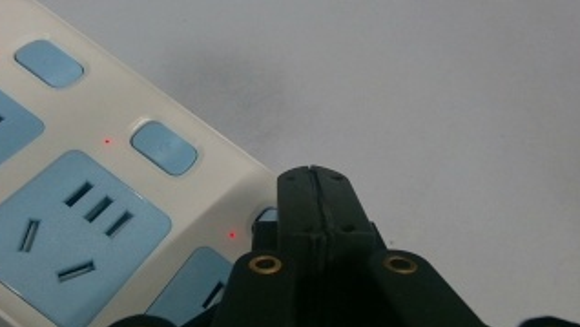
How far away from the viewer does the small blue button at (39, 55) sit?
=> 115 mm.
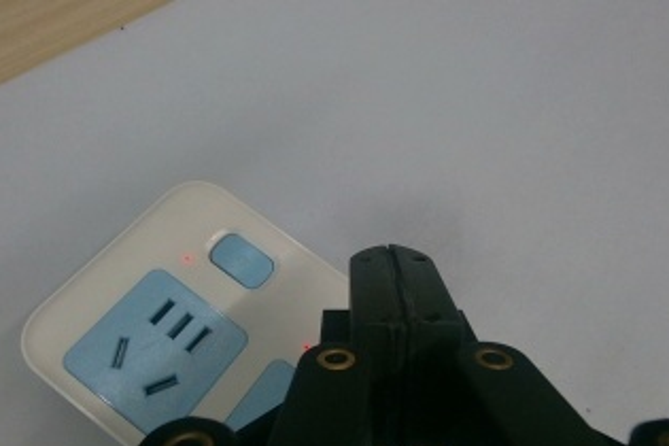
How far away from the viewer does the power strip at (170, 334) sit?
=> 122 mm.
